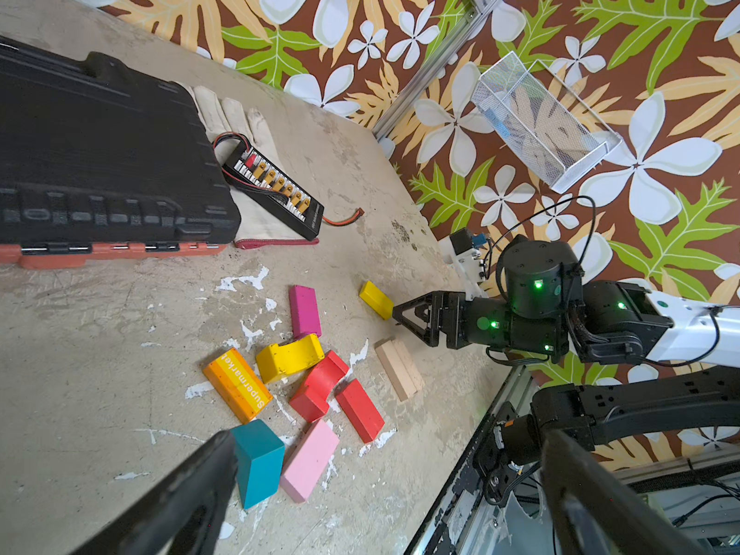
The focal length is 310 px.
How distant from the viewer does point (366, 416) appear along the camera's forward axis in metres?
0.353

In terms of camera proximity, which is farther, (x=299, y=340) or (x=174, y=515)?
(x=299, y=340)

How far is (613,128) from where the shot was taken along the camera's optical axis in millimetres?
604

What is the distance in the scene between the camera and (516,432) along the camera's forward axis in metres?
0.487

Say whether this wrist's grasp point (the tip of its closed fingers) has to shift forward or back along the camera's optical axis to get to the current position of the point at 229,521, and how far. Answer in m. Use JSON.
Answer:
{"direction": "forward", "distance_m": 0.146}

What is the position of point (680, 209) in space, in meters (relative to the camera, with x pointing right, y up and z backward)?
(0.595, 0.122, -0.551)

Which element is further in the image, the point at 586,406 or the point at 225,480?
the point at 586,406

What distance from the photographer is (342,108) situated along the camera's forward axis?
81.2cm

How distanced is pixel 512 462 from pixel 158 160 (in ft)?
1.972

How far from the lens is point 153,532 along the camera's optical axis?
65 millimetres

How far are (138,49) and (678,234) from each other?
3.073ft

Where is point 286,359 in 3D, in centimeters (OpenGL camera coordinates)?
(-8.4, -7.8, -32.3)

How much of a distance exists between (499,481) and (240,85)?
73.7 centimetres

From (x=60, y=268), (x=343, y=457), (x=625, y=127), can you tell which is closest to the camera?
(x=60, y=268)

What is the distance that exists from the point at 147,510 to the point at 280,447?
215mm

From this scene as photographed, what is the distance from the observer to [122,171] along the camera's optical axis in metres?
0.259

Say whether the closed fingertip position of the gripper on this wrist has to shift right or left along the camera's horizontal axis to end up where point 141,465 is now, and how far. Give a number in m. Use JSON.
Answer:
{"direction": "left", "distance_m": 0.163}

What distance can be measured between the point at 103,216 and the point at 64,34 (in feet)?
0.947

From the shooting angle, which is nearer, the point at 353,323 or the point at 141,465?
the point at 141,465

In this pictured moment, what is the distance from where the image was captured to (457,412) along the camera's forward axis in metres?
0.492

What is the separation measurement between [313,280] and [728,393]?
0.527m

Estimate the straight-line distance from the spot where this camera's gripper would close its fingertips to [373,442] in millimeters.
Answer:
296

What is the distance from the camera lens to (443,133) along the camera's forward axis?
0.840 metres

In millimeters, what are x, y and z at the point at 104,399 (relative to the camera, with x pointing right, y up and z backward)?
(-186, -80, -230)

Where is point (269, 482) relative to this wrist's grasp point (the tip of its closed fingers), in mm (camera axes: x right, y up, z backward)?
(-86, -106, -164)

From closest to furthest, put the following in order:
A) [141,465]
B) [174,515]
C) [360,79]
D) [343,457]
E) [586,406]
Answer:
[174,515] < [141,465] < [343,457] < [586,406] < [360,79]

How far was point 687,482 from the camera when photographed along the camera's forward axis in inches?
22.20
